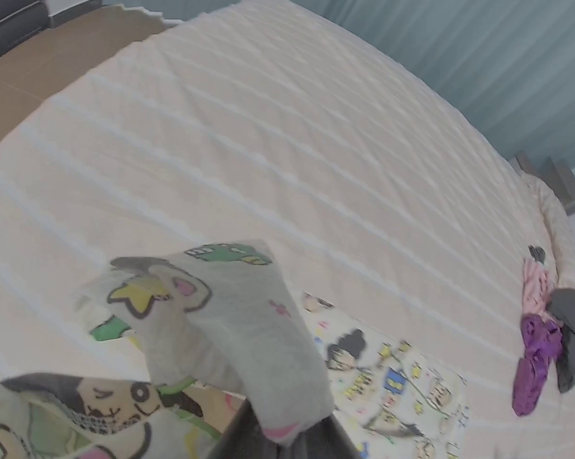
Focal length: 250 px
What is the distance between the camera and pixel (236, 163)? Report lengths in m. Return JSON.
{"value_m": 0.341}

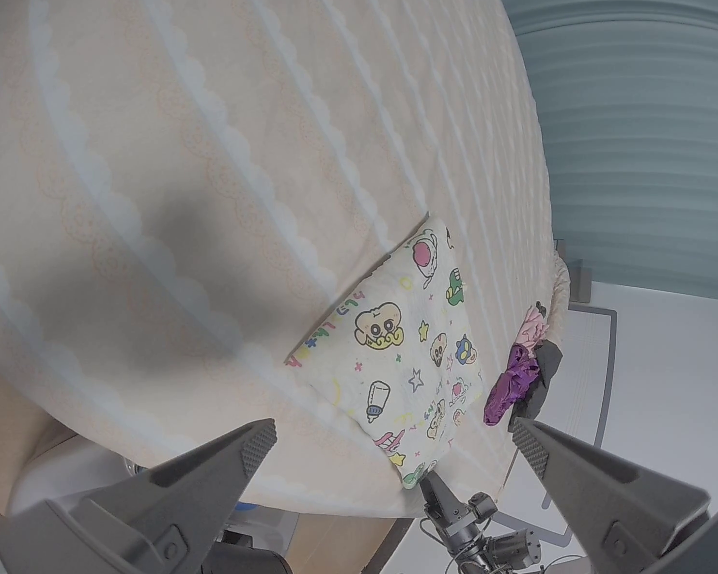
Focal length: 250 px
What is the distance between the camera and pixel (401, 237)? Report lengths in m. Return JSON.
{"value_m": 0.256}

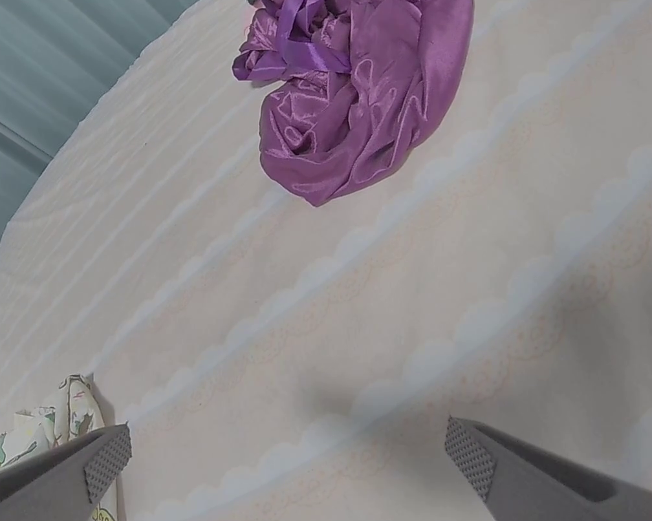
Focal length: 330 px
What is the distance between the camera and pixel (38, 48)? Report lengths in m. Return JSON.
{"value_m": 0.882}

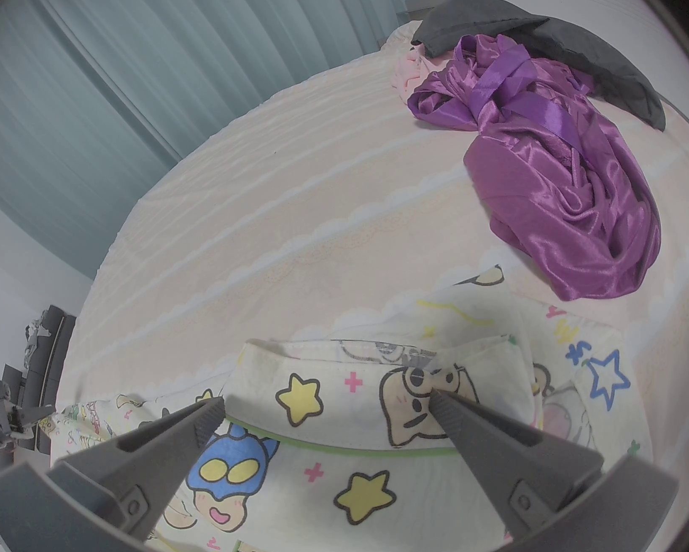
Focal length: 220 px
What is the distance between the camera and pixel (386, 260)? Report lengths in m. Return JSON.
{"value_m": 0.130}

